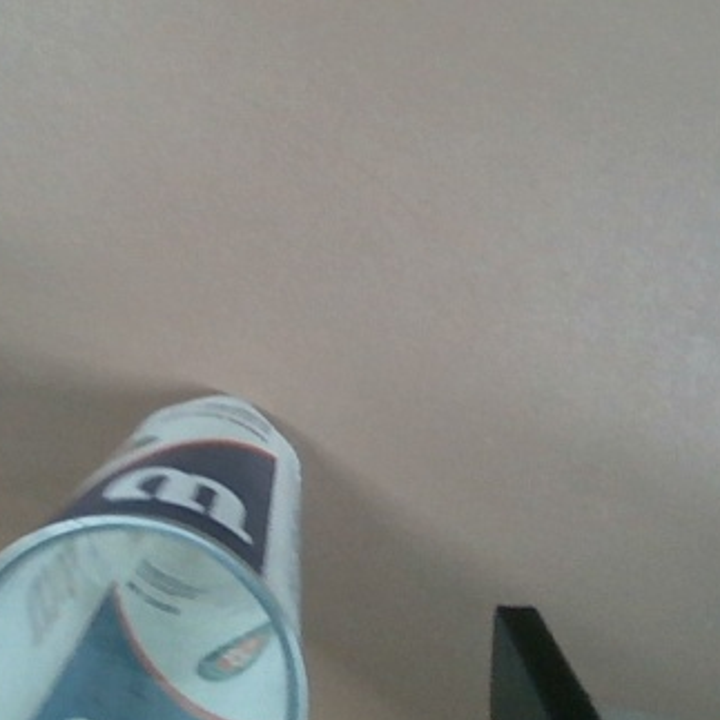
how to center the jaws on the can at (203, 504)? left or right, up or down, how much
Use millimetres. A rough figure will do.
left: 12 / up: 13

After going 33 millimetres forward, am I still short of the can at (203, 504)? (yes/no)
yes

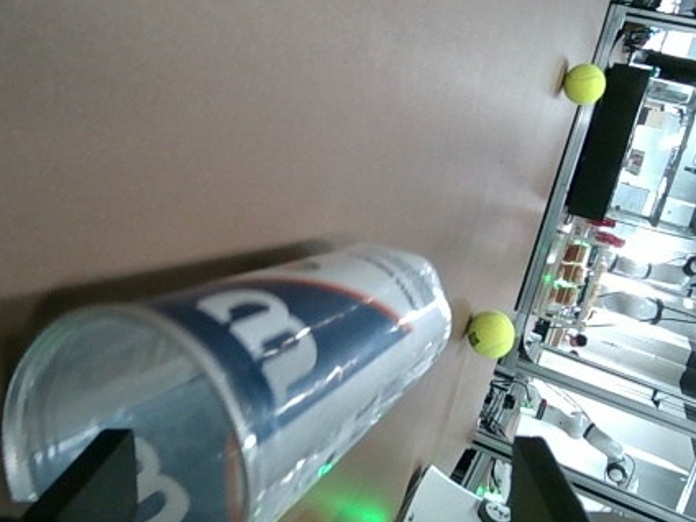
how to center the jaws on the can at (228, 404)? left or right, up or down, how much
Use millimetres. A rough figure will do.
left: 23 / up: 20

